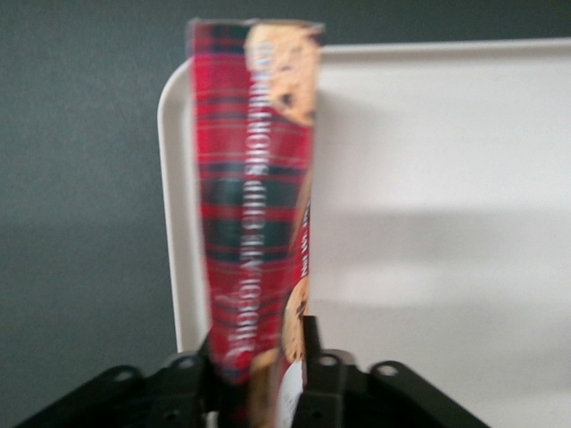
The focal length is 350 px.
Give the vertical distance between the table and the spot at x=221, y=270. Its height is 8.8 cm.
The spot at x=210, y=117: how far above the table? Its height is 9.0 cm.
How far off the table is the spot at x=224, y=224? It's 9.0 cm up.
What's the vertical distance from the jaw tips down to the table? I'd estimate 3.8 cm.
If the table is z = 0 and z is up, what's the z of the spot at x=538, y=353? Its height is 0.0 cm.
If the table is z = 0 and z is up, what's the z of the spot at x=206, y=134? Its height is 8.9 cm.
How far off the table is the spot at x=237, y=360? It's 8.8 cm up.
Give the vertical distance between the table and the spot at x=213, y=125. It's 9.0 cm up.
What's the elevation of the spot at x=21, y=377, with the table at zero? It's 0.0 cm up.
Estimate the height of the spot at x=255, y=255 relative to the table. It's 8.9 cm up.
